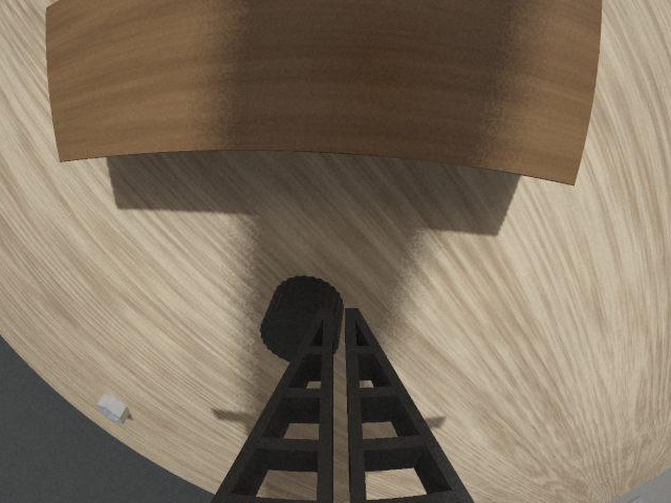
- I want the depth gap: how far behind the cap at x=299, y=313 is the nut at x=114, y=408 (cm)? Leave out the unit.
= 10.2
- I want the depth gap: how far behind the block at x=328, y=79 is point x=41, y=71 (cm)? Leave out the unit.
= 2.4
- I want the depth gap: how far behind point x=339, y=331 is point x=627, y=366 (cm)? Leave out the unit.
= 2.0
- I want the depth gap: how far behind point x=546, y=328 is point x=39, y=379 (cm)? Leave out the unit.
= 20.0
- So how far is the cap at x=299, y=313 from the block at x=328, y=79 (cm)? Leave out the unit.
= 7.2
